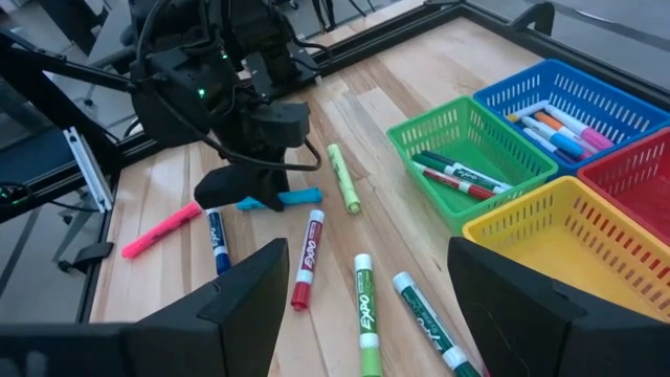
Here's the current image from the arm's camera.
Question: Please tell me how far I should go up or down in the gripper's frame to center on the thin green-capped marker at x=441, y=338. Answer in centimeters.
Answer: You'd move 15.9 centimeters down.

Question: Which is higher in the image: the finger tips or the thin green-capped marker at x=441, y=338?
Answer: The finger tips are higher in the image.

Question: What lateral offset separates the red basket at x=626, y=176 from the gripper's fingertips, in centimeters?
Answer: From here, 26.5 centimeters to the right.

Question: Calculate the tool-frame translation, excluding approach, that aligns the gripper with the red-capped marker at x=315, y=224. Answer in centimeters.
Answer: The gripper should go 3.6 centimeters to the left and 12.2 centimeters down.

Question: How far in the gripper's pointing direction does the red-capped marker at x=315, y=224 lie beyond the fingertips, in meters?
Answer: Around 0.266 meters to go.

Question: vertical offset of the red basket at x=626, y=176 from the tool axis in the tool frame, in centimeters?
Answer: The up/down offset of the red basket at x=626, y=176 from the tool axis, in gripper coordinates, is 4.4 centimeters down.

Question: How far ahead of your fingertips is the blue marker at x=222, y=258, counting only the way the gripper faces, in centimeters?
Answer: Approximately 25.7 centimeters.

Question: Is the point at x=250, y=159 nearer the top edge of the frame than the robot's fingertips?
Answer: Yep.

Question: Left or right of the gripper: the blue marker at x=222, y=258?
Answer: From what I can see, left.

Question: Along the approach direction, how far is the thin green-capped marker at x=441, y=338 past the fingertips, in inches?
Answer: 4.9 inches ahead.

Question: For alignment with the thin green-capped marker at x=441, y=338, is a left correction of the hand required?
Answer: nope

